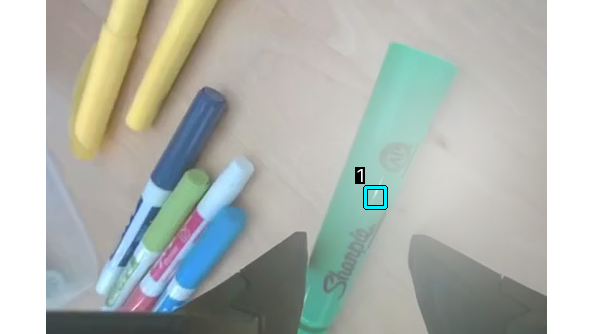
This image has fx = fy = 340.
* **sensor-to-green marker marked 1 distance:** 4in.
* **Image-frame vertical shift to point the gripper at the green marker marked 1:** Up.
